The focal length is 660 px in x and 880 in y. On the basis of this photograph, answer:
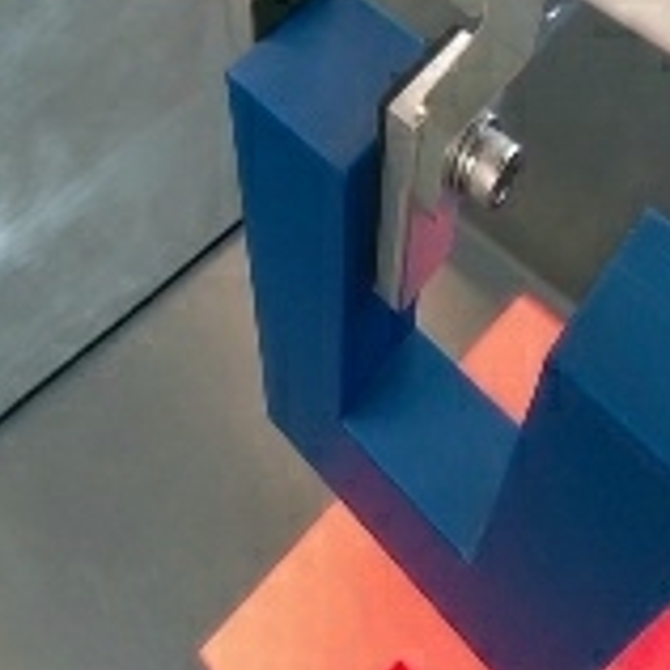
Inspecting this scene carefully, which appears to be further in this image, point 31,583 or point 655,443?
point 31,583

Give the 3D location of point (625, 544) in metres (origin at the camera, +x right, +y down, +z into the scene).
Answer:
(0.048, 0.026, 0.110)

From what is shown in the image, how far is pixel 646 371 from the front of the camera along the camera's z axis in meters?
0.10

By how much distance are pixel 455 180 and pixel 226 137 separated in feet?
1.40

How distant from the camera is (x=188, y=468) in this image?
40.7cm

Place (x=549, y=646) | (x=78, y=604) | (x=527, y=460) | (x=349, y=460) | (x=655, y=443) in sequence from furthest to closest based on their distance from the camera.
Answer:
(x=78, y=604)
(x=349, y=460)
(x=549, y=646)
(x=527, y=460)
(x=655, y=443)

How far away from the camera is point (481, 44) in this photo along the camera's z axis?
0.10 m

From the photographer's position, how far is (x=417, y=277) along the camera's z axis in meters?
0.14

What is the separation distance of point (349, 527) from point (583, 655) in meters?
0.18

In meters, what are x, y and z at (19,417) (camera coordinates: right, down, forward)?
(-0.214, 0.042, 0.437)

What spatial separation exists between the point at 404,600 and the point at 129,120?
33.6 cm

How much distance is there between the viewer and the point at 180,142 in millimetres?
501

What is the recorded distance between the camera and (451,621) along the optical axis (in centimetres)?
18.8

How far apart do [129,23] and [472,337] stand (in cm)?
30.7

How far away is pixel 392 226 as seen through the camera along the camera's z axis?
0.13 metres

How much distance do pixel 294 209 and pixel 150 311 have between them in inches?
14.36

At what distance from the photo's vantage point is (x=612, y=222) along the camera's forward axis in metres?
0.41

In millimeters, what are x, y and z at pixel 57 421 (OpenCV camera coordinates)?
(-186, 44, 434)

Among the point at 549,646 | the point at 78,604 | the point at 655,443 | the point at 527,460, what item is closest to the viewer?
the point at 655,443

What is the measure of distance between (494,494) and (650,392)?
72 mm

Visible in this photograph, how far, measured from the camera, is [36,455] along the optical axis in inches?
16.56

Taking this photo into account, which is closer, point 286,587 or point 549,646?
point 549,646

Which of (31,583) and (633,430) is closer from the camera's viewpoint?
(633,430)
